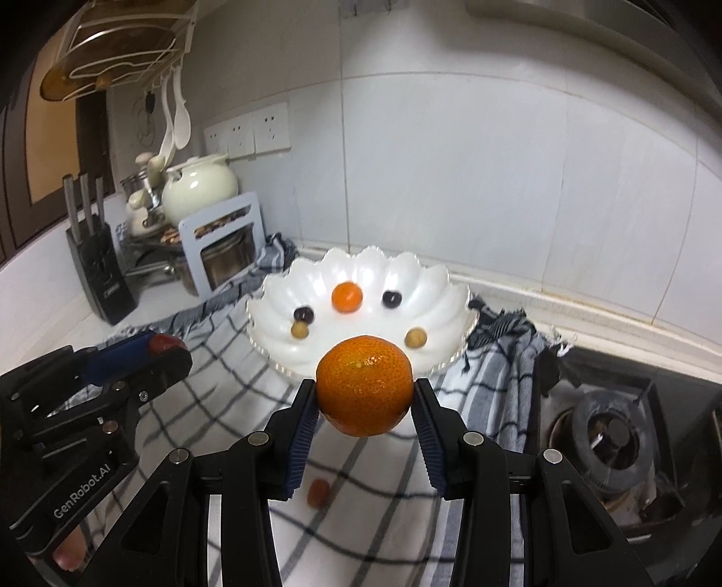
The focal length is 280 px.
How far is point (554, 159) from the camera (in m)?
0.268
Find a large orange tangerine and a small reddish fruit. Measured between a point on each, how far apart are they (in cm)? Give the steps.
Large orange tangerine: pixel (364, 384), depth ≈ 10.3 cm
Small reddish fruit: pixel (318, 491), depth ≈ 19.7 cm
Difference in the image plane ≈ 13.0 cm
Depth difference = 19.7 - 10.3 = 9.4 cm
Total distance = √(difference in the image plane² + depth difference²) = √(13.0² + 9.4²) = 16.0 cm
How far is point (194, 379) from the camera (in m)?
0.309
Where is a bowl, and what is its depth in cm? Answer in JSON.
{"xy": [432, 289], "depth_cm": 40.0}
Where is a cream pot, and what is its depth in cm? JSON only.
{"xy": [198, 187], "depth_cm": 38.5}
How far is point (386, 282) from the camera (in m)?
0.438
